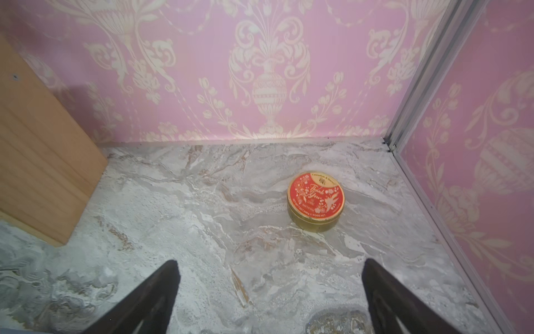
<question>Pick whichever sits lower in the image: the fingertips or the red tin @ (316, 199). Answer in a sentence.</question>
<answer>In the image, the fingertips appear lower than the red tin @ (316, 199).</answer>
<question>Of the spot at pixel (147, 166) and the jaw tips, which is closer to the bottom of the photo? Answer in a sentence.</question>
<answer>The jaw tips are closer to the bottom edge than the spot at pixel (147, 166).</answer>
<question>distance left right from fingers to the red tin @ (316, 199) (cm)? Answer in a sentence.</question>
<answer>Laterally, the red tin lies away from the gripper tips by 8.3 cm right.</answer>
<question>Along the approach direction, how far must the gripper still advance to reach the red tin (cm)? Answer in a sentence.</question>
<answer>Looking down the gripper's axis, the fingertips are behind the red tin by 19.8 cm.</answer>
